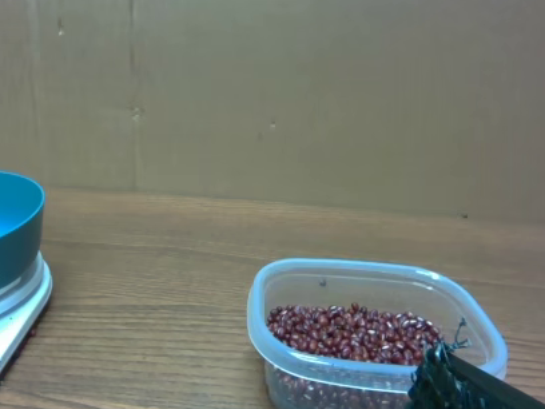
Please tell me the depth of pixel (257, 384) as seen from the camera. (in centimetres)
Approximately 32.5 cm
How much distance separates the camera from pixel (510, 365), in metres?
Approximately 0.381 m
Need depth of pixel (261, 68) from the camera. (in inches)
Approximately 22.3 in
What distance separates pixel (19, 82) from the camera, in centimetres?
Approximately 56.0 cm
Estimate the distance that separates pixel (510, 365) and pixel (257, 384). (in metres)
Approximately 0.211 m
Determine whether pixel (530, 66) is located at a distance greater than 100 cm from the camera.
No
